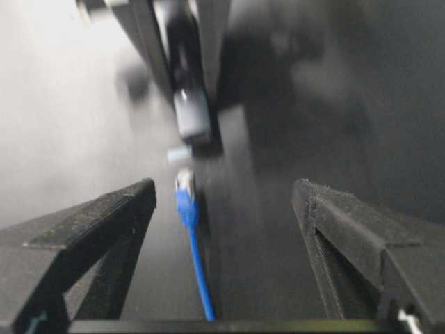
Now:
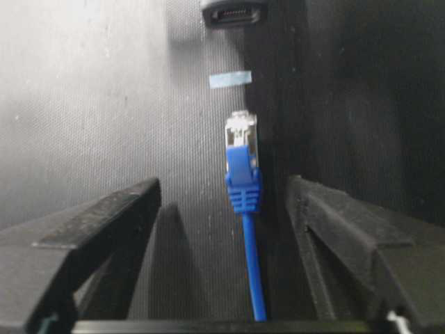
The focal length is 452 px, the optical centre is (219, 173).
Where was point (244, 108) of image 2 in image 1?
[186, 167]
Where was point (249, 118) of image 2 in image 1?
[189, 171]
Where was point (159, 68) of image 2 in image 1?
[137, 149]
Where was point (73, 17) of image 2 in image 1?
[85, 124]
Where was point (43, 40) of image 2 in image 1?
[69, 138]
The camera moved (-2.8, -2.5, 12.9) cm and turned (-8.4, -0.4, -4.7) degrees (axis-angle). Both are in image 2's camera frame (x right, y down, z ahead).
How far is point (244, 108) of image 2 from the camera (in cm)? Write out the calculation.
In image 1: (186, 167)
Lens distortion: small
Without the rotation = (186, 167) rotated by (8.4, 0.4, 4.7) degrees = (192, 98)
Disparity in x = 192 - 244 = -52 px
Pixels from centre = 192 - 219 = -27 px
Depth = (focal length · move right - pixels from centre · move ahead) / disparity = (452 · (-2.8) - (-27) · 12.9) / (-52) = (-1265.6 - (-348.3)) / (-52) = -917.3 / (-52) = 17.6 cm
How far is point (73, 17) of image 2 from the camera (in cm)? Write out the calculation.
In image 1: (85, 124)
Lens distortion: small
Without the rotation = (85, 124) rotated by (8.4, 0.4, 4.7) degrees = (92, 44)
Disparity in y = 44 - 17 = 27 px
Pixels from centre = 44 - 173 = -129 px
Depth = (focal length · move down - pixels from centre · move ahead) / disparity = (452 · (-2.5) - (-129) · 12.9) / 27 = (-1130 - (-1664.1)) / 27 = 534.1 / 27 = 19.8 cm
